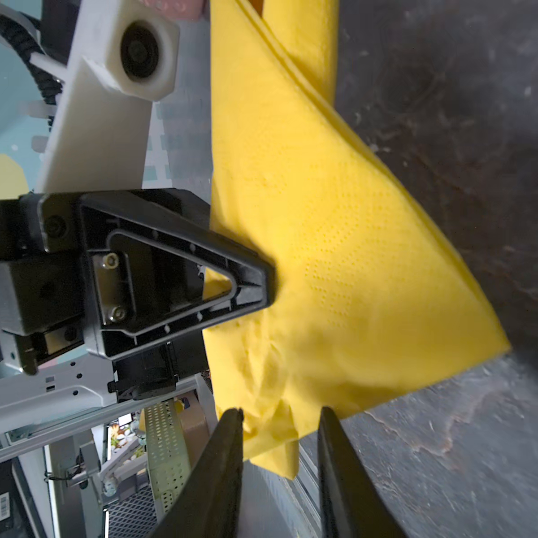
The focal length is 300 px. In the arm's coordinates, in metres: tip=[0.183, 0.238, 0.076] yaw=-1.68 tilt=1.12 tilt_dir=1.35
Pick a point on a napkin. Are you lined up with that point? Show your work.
Napkin: pixel (323, 232)
Going straight down, the gripper lands at: (323, 407)
Error right in the image: about -0.011 m
Error up in the image: about 0.053 m
Image right, in the arm's axes = (cos(yaw), sin(yaw)) = (cos(-1.68), sin(-1.68)) = (-0.109, -0.994)
Image up, in the arm's axes = (-sin(yaw), cos(yaw)) = (0.994, -0.109)
Move = error right * image right + error up * image up = -0.011 * (-0.109, -0.994) + 0.053 * (0.994, -0.109) = (0.054, 0.005) m
New position = tip + move = (0.183, 0.238) + (0.054, 0.005) = (0.237, 0.243) m
Distance to move = sqrt(0.054^2 + 0.005^2) = 0.054 m
Lined up (within 0.02 m)? 0.054 >= 0.02, so no
